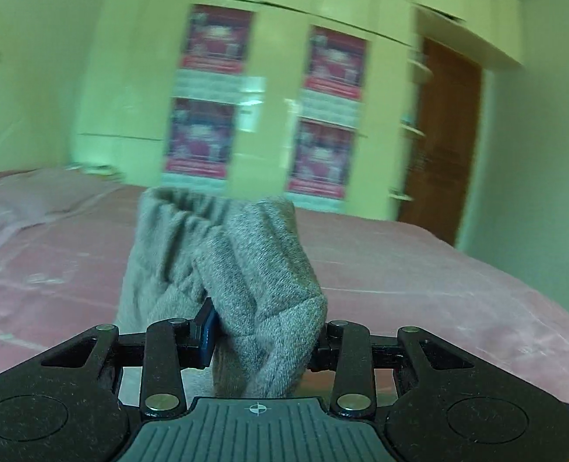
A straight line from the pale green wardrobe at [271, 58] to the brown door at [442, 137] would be 1.76 metres long.
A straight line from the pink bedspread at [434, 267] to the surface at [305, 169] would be 1.33 metres long.
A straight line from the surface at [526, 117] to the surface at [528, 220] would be 0.93 metres long.
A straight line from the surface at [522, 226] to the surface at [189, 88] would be 2.83 metres long.
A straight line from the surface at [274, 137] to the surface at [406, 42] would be 1.18 metres long.
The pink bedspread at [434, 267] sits 0.87 metres from the camera.
